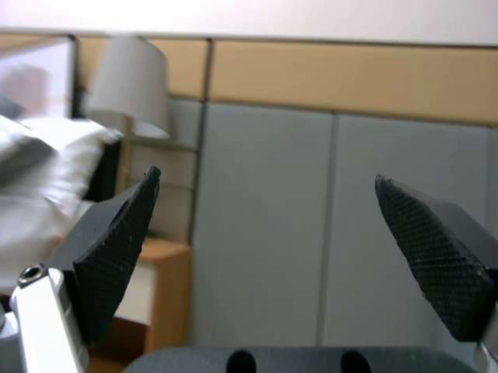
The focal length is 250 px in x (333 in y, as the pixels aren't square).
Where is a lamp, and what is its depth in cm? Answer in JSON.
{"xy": [126, 101], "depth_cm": 83.0}
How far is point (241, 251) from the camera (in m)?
1.021
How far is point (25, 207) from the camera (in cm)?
76.9
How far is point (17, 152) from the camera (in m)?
0.799
